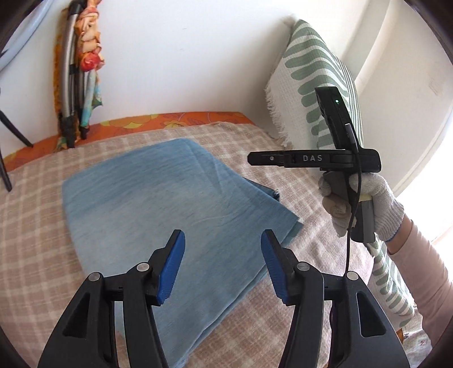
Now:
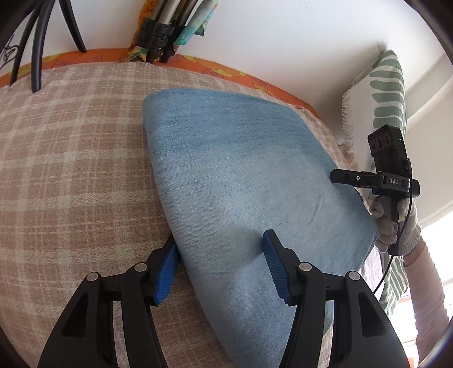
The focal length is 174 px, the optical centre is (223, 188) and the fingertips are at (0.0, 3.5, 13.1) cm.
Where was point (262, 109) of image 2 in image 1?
[135, 160]
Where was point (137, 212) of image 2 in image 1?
[72, 256]
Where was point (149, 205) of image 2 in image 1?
[73, 251]
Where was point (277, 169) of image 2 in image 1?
[141, 209]
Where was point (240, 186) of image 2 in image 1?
[112, 228]
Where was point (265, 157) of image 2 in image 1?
[131, 203]
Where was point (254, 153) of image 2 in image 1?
[122, 202]
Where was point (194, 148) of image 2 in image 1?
[85, 213]
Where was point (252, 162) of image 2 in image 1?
[120, 209]
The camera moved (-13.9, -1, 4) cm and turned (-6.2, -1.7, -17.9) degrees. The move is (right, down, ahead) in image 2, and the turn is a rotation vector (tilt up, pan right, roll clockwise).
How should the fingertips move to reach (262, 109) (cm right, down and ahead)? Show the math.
Match in image 1: (135, 160)
Lens distortion: too large to triangulate
Depth ≈ 17.9 cm
Right of the camera ≈ 4.4 cm
Down from the camera ≈ -9.0 cm
Offset = (right, down, depth) − fingertips = (4.4, -9.0, 17.9) − (0.0, 3.5, 13.1) = (4.4, -12.5, 4.8) cm
Between the fingers? no
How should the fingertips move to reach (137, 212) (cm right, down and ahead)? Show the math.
Match in image 1: (72, 256)
Lens distortion: too large to triangulate
Depth ≈ 11.4 cm
Right of the camera ≈ -6.2 cm
Down from the camera ≈ 1.8 cm
Offset = (right, down, depth) − fingertips = (-6.2, 1.8, 11.4) − (0.0, 3.5, 13.1) = (-6.2, -1.7, -1.7) cm
Between the fingers? no
